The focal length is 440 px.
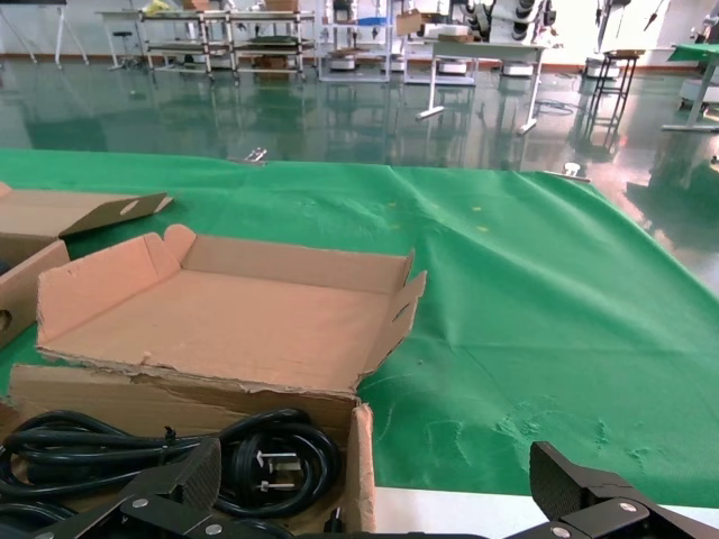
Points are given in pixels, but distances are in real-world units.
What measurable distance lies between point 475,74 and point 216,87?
8.621ft

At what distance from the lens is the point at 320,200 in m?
0.60

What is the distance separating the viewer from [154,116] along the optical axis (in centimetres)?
374.9

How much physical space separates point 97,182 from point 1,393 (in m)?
0.44

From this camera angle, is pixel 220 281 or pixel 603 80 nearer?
pixel 220 281

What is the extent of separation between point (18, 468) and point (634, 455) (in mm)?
370

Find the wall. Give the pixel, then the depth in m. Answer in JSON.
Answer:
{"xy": [360, 472], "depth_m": 0.211}

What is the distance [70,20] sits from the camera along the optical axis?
5.12m

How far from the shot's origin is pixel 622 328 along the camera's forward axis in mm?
375

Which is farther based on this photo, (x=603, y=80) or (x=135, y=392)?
(x=603, y=80)

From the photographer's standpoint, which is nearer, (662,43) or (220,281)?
(220,281)

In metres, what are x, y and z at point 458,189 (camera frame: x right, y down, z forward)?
(0.140, -0.119, 0.636)

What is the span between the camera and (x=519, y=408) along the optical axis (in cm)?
30.4

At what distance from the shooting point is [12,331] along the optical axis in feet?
1.17

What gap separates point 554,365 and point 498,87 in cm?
447.8

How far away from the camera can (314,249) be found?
1.465ft

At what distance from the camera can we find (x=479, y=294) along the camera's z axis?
417 millimetres

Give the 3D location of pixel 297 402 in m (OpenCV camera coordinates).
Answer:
(-0.039, 0.079, 0.265)
